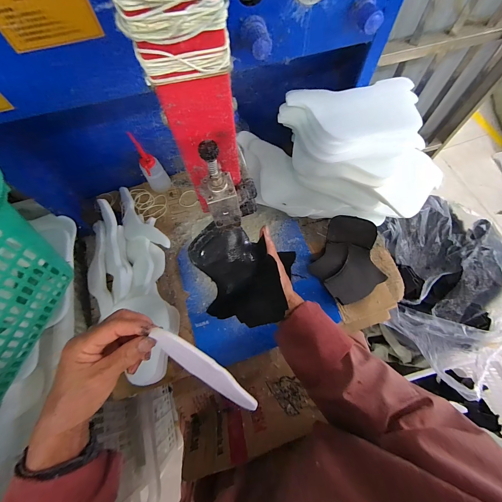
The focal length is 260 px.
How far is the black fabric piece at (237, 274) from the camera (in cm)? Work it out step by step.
Edges: (215, 223), (249, 327)
True size ≈ 17.8 cm
Size in the image = √((249 - 215)² + (327 - 223)²) = 109 px
Distance = focal length × true size / size in the image = 260 × 17.8 / 109 = 42.5 cm
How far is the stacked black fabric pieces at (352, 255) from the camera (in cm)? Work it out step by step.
Edges: (344, 215), (344, 305)
True size ≈ 19.5 cm
Size in the image = 305 - 215 = 90 px
Distance = focal length × true size / size in the image = 260 × 19.5 / 90 = 56.3 cm
